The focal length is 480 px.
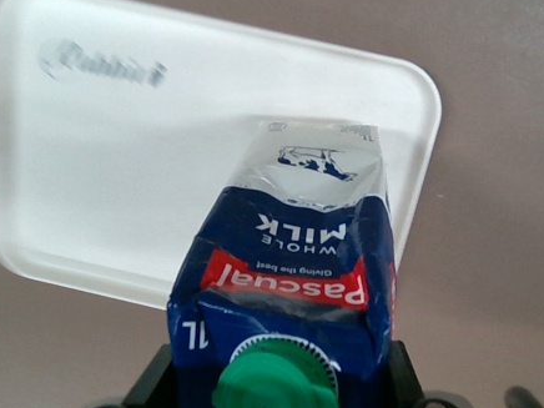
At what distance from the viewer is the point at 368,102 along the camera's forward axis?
31.7 cm

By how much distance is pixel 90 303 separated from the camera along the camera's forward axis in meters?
0.410

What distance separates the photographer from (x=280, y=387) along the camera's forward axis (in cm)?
12.0

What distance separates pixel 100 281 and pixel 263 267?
0.292m

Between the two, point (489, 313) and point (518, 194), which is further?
point (489, 313)

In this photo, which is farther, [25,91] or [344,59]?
[25,91]

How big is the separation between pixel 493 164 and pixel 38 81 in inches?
12.75

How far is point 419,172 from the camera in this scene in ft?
1.077

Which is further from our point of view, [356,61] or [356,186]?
[356,61]

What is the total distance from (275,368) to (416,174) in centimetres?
24.0

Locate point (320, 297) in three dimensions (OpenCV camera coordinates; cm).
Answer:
(1.3, 2.5, 12.9)

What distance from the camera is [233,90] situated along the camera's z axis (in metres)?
0.329

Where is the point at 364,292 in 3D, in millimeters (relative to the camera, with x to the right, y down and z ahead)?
(26, 24, 132)

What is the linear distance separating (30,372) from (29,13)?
0.299 metres

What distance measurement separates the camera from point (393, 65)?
30.8cm

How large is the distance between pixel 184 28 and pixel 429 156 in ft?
0.614

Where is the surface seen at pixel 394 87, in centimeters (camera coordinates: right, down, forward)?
(8.1, -7.7, 31.1)

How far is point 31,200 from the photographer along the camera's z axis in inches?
15.05

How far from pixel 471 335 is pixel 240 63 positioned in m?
0.270

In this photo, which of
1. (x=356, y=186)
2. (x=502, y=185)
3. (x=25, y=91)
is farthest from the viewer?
(x=25, y=91)

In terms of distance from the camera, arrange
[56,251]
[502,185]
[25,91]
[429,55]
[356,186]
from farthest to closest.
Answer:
[56,251] > [25,91] > [502,185] > [429,55] > [356,186]

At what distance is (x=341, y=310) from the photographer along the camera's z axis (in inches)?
4.90

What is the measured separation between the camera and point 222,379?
12.4cm
